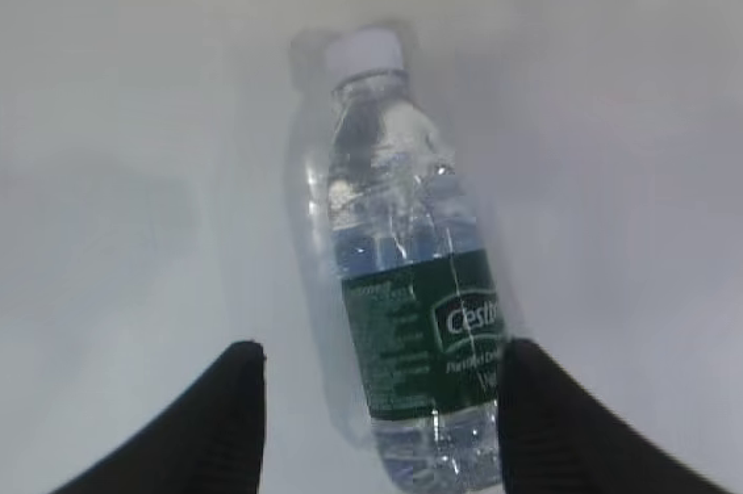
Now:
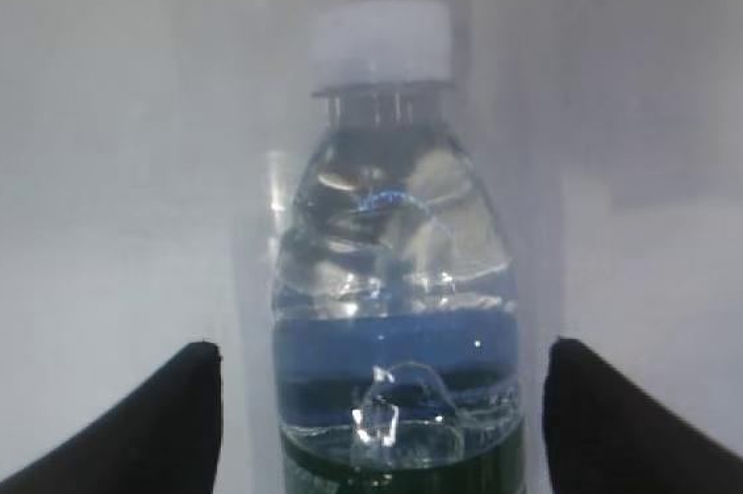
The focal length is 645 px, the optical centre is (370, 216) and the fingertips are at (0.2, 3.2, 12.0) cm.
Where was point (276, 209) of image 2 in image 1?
[312, 183]
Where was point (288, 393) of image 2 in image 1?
[342, 245]
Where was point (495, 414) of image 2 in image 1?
[466, 226]
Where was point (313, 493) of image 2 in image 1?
[376, 297]
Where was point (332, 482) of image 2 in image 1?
[386, 283]
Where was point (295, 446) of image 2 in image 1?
[353, 279]
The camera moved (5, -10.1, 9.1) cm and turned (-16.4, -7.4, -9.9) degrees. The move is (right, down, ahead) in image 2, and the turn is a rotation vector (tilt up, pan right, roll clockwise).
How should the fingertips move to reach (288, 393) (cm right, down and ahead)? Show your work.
Same point in image 1: (342, 245)
Lens distortion: small
Without the rotation = (342, 245) rotated by (16.4, 7.4, 9.9) degrees = (438, 60)
Shift in y = 60 - 393 = -333 px
Pixels from centre = 60 - 216 = -156 px
Depth = (focal length * move down - pixels from centre * move ahead) / shift = (645 * (-10.1) - (-156) * 9.1) / (-333) = (-6514.5 - (-1419.6)) / (-333) = -5094.9 / (-333) = 15.3 cm
Right of the camera = (x - centre x) * depth / focal length = (288 - 370) * 15.3 / 645 = -1.9 cm
Down from the camera = (y - centre y) * depth / focal length = (393 - 216) * 15.3 / 645 = 4.2 cm
From the fingertips = (right, down, depth) - fingertips = (-1.9, 4.2, 15.3) - (0.2, 3.2, 12.0) = (-2.1, 1.0, 3.3) cm
If I closed now, would that point be between the fingertips? no
